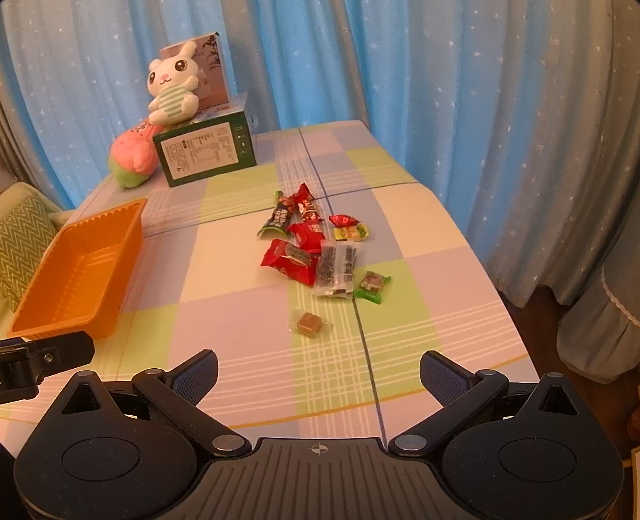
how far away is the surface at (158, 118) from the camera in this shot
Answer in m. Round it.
It's 0.54 meters away.
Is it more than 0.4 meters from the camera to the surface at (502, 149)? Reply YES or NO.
YES
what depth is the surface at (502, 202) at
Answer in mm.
It's about 980 millimeters away.
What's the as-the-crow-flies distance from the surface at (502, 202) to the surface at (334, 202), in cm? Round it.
They're about 81 centimeters apart.
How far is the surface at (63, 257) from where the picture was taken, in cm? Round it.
That's 43 centimeters.
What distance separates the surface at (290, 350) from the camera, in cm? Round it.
The camera is 31 centimeters from the surface at (290, 350).
